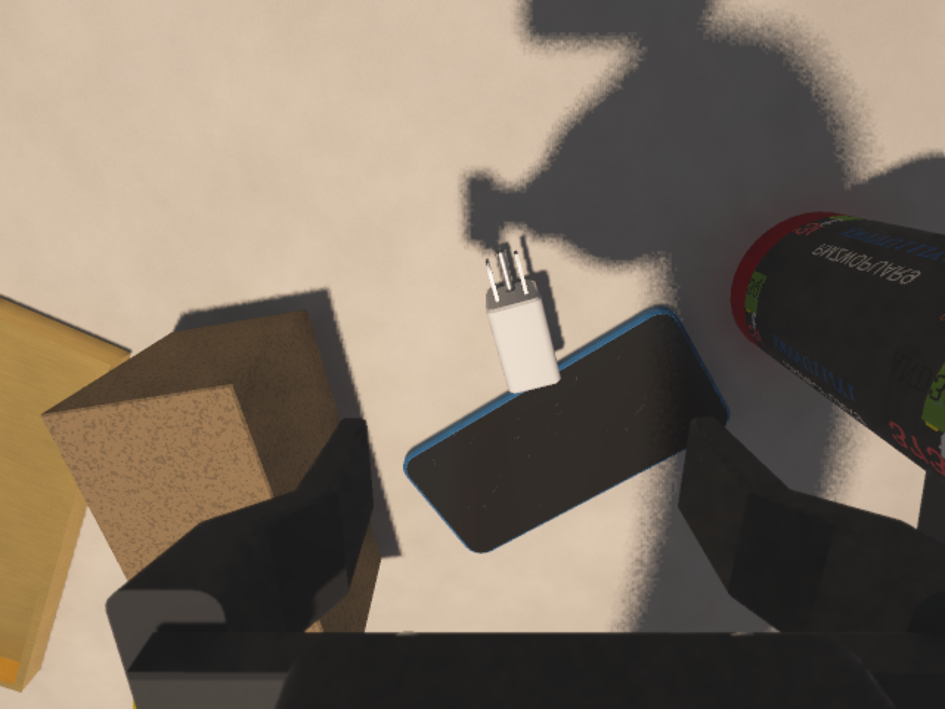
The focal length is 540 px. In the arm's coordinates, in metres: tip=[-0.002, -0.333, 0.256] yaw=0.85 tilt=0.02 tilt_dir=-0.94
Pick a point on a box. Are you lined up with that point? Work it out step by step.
Box: pixel (204, 439)
Going straight down, the gripper lands at: (498, 276)
Gap right in the image ≈ -0.106 m
Gap up in the image ≈ -0.036 m
Image right, in the arm's axes = (cos(yaw), sin(yaw)) = (cos(0.85), sin(0.85)) = (0.660, 0.751)
Image up, in the arm's axes = (-sin(yaw), cos(yaw)) = (-0.751, 0.660)
Move = gap right * image right + gap up * image up = -0.106 * (0.660, 0.751) + (-0.036) * (-0.751, 0.660) = (-0.043, -0.103) m
Goal = tip + move = (-0.002, -0.333) + (-0.043, -0.103) = (-0.045, -0.436) m
Length of the move = sqrt((-0.043)^2 + (-0.103)^2) = 0.112 m
Lined up (within 0.02 m)? 0.112 >= 0.02, so no
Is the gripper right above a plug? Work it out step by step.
Plug: pixel (520, 330)
Going straight down, the gripper lands at: (498, 276)
Gap right in the image ≈ 0.008 m
Gap up in the image ≈ -0.014 m
Image right, in the arm's axes = (cos(yaw), sin(yaw)) = (cos(0.85), sin(0.85)) = (0.660, 0.751)
Image up, in the arm's axes = (-sin(yaw), cos(yaw)) = (-0.751, 0.660)
Move = gap right * image right + gap up * image up = 0.008 * (0.660, 0.751) + (-0.014) * (-0.751, 0.660) = (0.016, -0.003) m
Goal = tip + move = (-0.002, -0.333) + (0.016, -0.003) = (0.014, -0.336) m
Length of the move = sqrt(0.016^2 + (-0.003)^2) = 0.016 m
Lined up (within 0.02 m)? 0.016 < 0.02, so yes
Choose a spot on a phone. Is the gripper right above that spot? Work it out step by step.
Phone: pixel (569, 433)
Going straight down, the gripper lands at: (498, 276)
Gap right in the image ≈ 0.037 m
Gap up in the image ≈ -0.080 m
Image right, in the arm's axes = (cos(yaw), sin(yaw)) = (cos(0.85), sin(0.85)) = (0.660, 0.751)
Image up, in the arm's axes = (-sin(yaw), cos(yaw)) = (-0.751, 0.660)
Move = gap right * image right + gap up * image up = 0.037 * (0.660, 0.751) + (-0.080) * (-0.751, 0.660) = (0.085, -0.025) m
Goal = tip + move = (-0.002, -0.333) + (0.085, -0.025) = (0.083, -0.358) m
Length of the move = sqrt(0.085^2 + (-0.025)^2) = 0.089 m
Lined up (within 0.02 m)? 0.089 >= 0.02, so no
